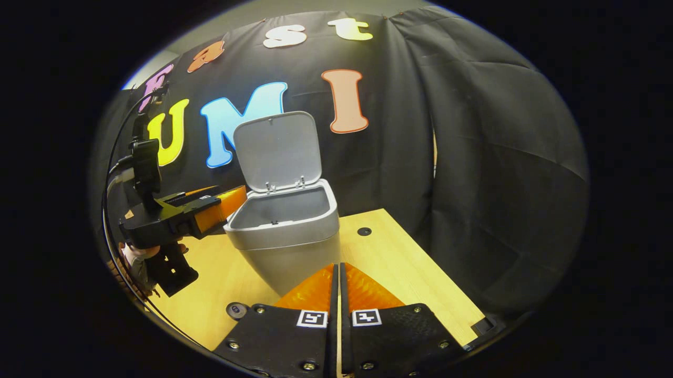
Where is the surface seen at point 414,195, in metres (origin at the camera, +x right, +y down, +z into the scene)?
(0.342, 0.007, 0.688)

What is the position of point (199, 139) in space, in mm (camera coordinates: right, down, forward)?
(-535, -239, 452)

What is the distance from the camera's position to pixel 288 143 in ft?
1.13

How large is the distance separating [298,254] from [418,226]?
0.68 m

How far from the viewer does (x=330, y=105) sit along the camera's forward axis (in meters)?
0.52

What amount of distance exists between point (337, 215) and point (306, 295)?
179mm

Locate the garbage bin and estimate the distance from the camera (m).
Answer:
(286,236), 0.238 m

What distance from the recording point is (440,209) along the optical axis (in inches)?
23.80

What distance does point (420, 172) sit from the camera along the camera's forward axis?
2.097ft

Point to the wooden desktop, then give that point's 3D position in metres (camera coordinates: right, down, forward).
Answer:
[399,268], at (0.168, 0.225, 0.389)

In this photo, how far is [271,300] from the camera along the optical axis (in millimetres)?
339

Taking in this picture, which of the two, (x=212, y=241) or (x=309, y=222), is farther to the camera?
(x=212, y=241)

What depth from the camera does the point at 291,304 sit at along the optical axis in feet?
0.24

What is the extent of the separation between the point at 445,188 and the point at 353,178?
0.37 m

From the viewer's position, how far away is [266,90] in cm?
44.4

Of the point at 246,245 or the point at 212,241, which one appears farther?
the point at 212,241

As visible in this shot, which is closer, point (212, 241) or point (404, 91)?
point (404, 91)

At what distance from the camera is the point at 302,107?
502 millimetres

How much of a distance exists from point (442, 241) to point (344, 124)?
2.223 feet
